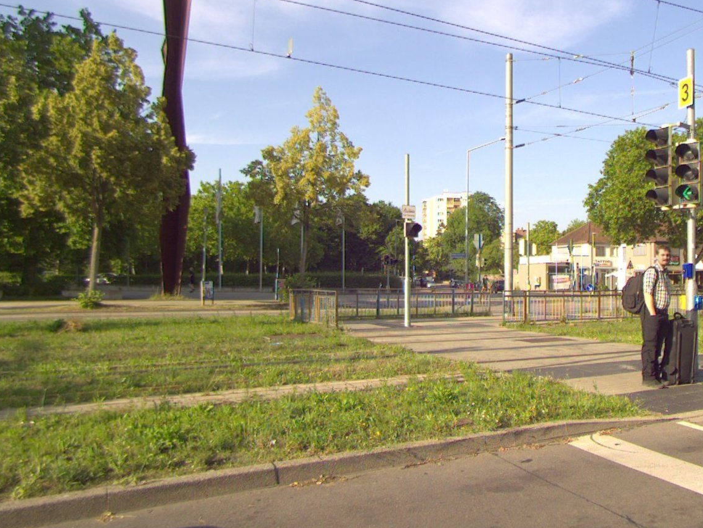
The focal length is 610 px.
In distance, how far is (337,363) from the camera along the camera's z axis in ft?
30.0

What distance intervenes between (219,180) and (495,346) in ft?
189

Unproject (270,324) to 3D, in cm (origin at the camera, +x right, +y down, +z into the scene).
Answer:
(-189, 138, 1488)

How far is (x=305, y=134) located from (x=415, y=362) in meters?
24.6

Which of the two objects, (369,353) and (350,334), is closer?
(369,353)

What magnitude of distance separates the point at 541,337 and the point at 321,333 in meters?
4.80

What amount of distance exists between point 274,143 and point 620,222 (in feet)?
113

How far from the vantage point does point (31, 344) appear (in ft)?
38.8

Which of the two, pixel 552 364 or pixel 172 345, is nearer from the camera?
pixel 552 364

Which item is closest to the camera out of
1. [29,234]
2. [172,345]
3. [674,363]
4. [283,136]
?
[674,363]

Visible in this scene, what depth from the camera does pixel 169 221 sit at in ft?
125

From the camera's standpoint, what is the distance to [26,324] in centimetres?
1557

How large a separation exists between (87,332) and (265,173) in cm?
1917

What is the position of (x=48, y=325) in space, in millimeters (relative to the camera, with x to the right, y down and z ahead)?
(-6889, 1380, 15210)

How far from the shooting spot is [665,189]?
7896 millimetres

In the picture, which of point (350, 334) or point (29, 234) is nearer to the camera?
point (350, 334)

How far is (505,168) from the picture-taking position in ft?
69.3

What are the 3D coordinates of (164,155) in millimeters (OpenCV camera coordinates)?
(-7755, -4397, 27041)

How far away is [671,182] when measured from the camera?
27.1ft

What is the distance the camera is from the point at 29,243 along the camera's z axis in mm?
36110

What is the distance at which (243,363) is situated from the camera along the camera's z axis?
8.62 metres

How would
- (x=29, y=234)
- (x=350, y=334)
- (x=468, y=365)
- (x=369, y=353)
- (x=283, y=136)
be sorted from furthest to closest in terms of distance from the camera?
(x=29, y=234), (x=283, y=136), (x=350, y=334), (x=369, y=353), (x=468, y=365)

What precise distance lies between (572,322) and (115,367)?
1124 cm
